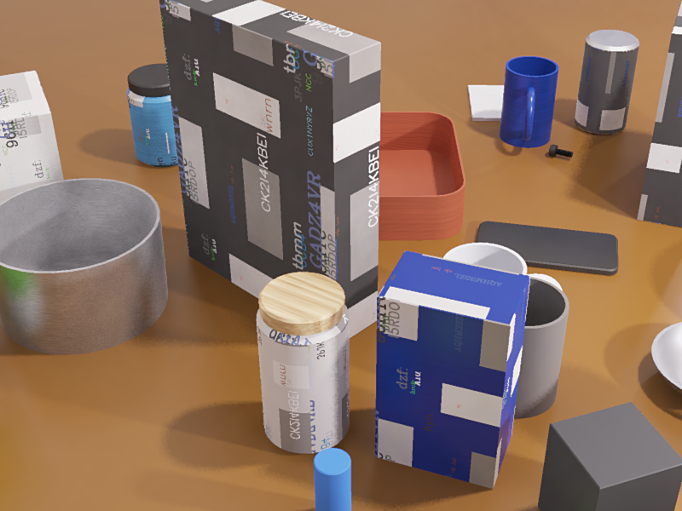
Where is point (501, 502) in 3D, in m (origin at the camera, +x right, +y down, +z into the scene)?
(0.125, 0.192, 0.767)

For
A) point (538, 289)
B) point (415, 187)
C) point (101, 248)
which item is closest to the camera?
point (538, 289)

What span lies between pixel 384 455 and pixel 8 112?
508 mm

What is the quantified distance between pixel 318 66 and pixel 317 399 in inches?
10.38

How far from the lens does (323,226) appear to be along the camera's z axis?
0.864m

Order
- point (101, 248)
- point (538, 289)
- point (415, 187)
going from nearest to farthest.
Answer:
point (538, 289)
point (101, 248)
point (415, 187)

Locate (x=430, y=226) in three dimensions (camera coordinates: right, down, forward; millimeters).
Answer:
(97, -31, 1069)

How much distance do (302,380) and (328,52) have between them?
0.851ft

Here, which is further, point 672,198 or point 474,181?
point 474,181

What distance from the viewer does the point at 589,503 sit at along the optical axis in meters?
0.680

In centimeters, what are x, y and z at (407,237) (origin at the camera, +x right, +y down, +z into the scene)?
(7.3, -2.0, 107.6)

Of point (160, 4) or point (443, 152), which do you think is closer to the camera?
point (160, 4)

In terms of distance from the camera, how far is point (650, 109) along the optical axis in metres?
1.344

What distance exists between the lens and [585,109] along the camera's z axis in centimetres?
127.0

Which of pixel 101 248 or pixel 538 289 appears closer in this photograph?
pixel 538 289

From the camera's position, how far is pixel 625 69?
1.227m

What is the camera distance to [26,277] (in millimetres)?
872

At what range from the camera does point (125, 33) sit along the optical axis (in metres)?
1.597

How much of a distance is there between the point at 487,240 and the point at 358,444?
32.9 centimetres

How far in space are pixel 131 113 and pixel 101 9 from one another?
577 millimetres

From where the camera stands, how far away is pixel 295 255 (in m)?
0.913

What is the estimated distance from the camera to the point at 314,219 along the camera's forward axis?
869 millimetres

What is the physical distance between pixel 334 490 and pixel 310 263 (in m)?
0.246
